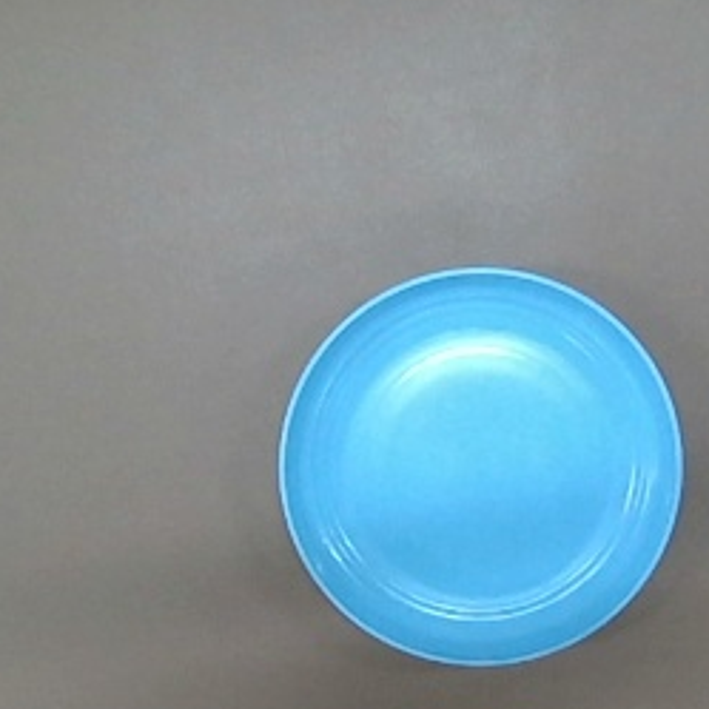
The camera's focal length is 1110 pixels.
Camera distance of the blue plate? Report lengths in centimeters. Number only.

56.0

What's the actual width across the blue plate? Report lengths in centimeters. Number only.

19.7

